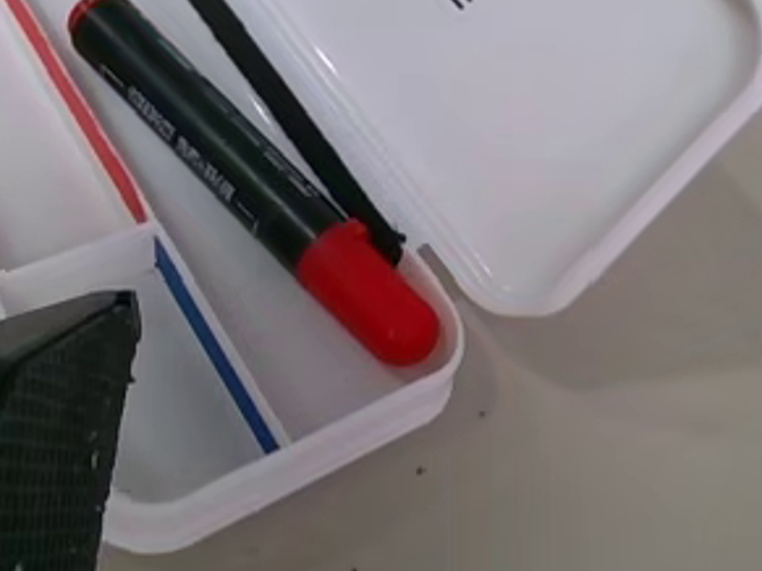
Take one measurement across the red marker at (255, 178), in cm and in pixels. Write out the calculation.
True span: about 1.7 cm
Edges: (228, 206), (282, 152)
Apparent span = sqrt((282 - 228)^2 + (206 - 152)^2) = 76 px
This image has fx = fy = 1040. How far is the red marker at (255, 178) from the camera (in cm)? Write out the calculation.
Depth = focal length * true span / apparent span = 1040 * 1.7 / 76 = 23.3 cm
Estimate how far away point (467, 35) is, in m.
0.22
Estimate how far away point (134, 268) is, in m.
0.22
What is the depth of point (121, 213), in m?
0.23
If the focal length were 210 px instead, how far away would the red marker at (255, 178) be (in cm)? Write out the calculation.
Depth = focal length * true span / apparent span = 210 * 1.7 / 76 = 4.7 cm
